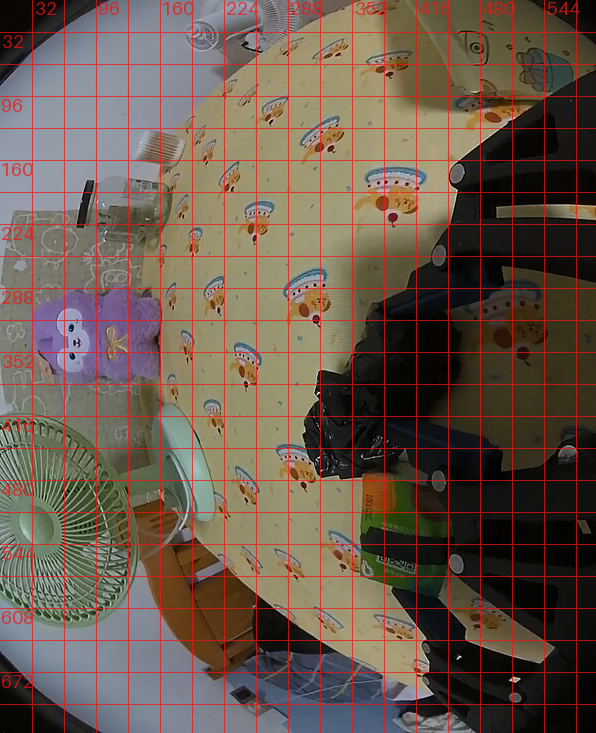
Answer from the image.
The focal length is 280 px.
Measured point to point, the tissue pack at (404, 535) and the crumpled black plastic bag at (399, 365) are 81mm apart.
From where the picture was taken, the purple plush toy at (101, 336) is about 291mm away.
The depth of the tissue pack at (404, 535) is 113mm.
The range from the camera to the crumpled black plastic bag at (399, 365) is 108mm.
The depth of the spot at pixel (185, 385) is 306mm.
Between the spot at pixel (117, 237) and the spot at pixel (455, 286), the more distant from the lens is the spot at pixel (117, 237).
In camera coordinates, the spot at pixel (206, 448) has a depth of 291mm.
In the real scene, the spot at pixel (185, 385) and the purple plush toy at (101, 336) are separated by 142mm, point to point.
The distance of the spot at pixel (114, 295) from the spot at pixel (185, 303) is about 134mm.
